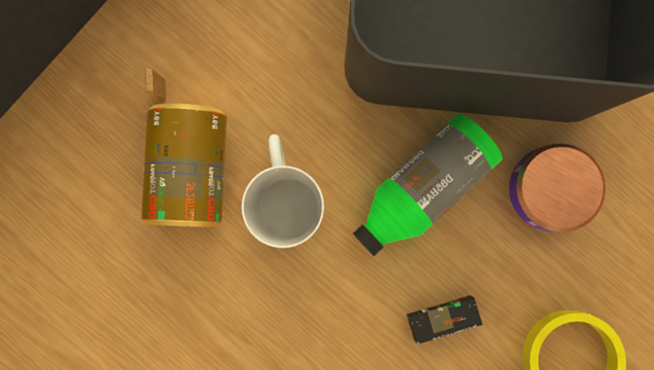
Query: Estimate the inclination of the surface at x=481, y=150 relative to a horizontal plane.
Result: about 17°
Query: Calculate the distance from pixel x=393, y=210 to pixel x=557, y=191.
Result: about 0.160m
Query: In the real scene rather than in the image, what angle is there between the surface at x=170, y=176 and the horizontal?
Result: about 7°
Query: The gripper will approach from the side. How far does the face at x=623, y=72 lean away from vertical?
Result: about 0°
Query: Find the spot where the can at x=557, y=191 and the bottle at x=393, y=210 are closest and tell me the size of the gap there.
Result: about 0.020m
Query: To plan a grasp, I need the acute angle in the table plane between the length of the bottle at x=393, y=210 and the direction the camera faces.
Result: about 45°
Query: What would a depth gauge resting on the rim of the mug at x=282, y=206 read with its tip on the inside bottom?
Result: about 0.088m
